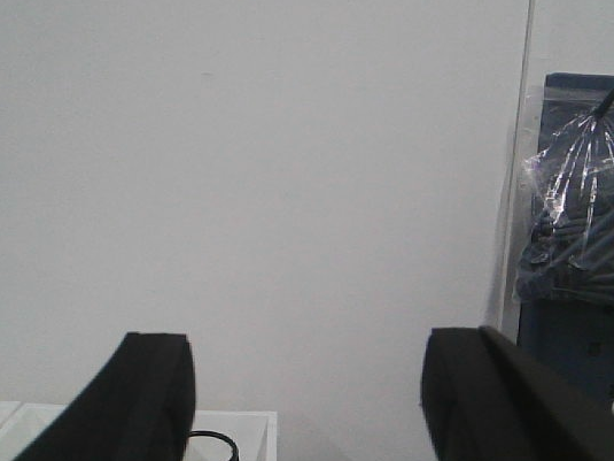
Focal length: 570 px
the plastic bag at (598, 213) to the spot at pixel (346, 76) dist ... 13.7 in
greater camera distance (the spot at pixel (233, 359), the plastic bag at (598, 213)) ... The spot at pixel (233, 359)
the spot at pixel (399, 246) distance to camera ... 29.8 in
